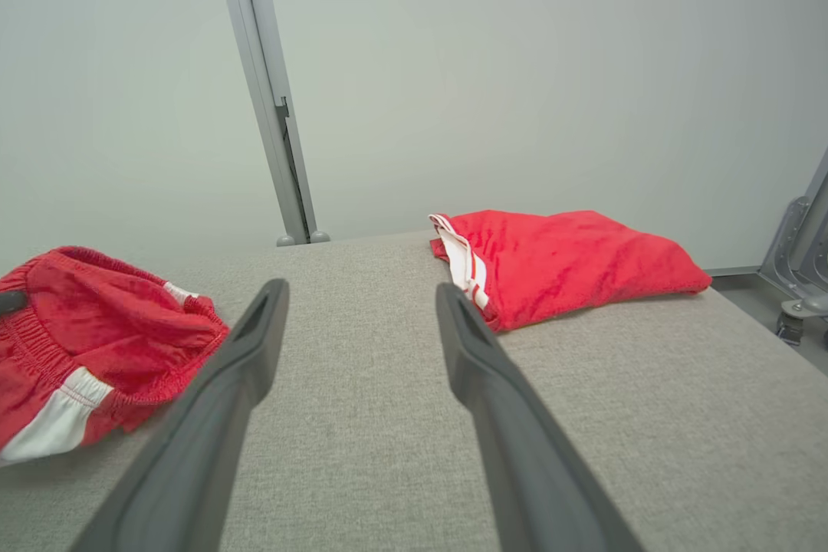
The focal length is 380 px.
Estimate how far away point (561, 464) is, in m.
0.06
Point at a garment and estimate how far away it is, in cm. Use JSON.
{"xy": [540, 267], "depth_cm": 31.5}
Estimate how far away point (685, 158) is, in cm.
66.6
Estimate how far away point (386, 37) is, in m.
0.58
